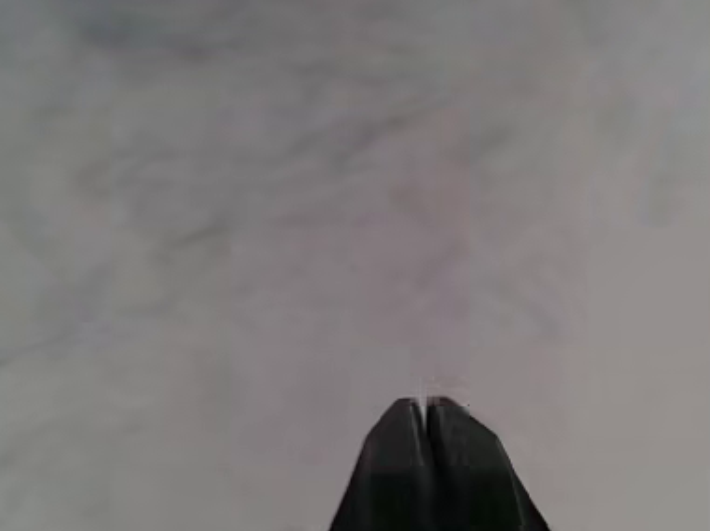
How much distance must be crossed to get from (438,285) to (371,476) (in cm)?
7.2

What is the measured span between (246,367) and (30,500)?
4.3 centimetres

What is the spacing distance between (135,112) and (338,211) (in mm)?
38

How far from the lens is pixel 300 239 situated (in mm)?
131

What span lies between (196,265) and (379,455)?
0.188ft

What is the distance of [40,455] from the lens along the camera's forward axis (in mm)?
122

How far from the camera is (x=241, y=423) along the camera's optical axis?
0.440 ft

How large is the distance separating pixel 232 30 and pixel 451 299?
6.6 cm

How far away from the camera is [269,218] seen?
0.13m

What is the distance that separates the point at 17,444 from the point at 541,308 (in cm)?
10.7

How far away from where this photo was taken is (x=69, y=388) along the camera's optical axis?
4.82 inches

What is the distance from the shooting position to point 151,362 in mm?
127

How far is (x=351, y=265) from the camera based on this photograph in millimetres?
137

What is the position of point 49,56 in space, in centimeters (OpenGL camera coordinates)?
(-4.5, 3.1, -11.1)

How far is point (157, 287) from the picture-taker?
12.5 centimetres

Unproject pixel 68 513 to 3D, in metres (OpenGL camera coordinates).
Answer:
(-0.050, -0.043, -0.125)

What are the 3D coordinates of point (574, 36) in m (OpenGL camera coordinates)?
(0.045, 0.046, -0.154)

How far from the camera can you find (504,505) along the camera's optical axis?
0.246 feet
